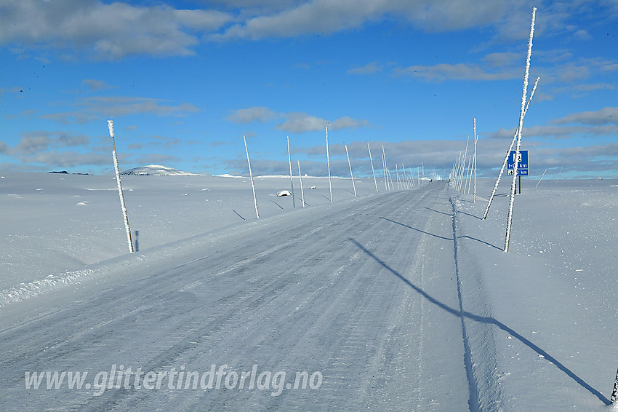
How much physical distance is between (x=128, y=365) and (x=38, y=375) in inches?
37.1

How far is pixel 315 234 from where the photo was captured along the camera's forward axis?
16328 millimetres

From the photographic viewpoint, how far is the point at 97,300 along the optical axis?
25.2ft

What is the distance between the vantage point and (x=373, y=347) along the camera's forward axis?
5.40 m

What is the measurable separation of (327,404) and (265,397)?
0.62m

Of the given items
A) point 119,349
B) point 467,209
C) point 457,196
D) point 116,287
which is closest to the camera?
point 119,349

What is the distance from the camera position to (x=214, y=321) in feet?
20.8

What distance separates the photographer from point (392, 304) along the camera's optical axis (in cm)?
723

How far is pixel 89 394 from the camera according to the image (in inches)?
168

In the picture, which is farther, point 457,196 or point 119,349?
point 457,196

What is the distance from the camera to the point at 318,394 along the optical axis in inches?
168

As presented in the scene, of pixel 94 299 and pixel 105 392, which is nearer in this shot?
pixel 105 392

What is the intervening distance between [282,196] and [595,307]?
4198 cm

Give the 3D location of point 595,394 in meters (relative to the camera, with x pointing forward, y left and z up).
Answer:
(3.90, -2.64, -1.74)

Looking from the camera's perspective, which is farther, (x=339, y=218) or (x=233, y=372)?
(x=339, y=218)

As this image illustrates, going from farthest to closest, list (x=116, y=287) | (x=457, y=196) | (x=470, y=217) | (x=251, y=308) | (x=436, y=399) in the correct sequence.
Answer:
1. (x=457, y=196)
2. (x=470, y=217)
3. (x=116, y=287)
4. (x=251, y=308)
5. (x=436, y=399)

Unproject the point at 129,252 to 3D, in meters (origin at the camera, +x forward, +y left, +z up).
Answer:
(14.01, 5.98, -1.53)

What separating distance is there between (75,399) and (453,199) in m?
38.9

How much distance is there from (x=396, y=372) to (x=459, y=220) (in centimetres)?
1687

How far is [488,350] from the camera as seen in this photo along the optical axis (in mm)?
5062

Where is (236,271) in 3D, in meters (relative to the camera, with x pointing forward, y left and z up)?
(9.84, 1.69, -1.53)

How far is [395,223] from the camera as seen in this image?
19.9m

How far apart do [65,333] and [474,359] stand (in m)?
5.50
